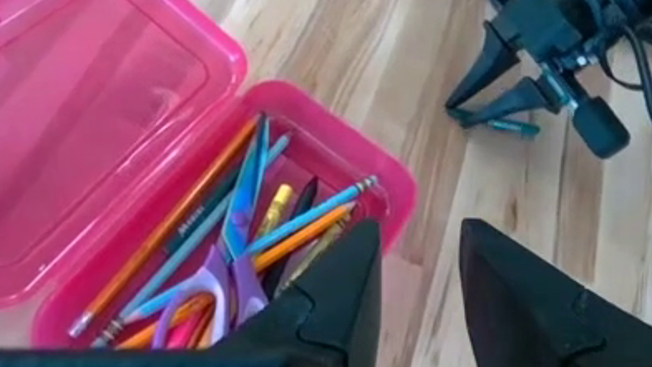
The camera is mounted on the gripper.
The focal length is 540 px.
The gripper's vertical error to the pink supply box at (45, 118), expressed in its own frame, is 4.0 cm down.
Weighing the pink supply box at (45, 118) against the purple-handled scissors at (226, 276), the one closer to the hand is the purple-handled scissors.
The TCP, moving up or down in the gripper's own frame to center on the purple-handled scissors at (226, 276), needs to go 11.7 cm down.
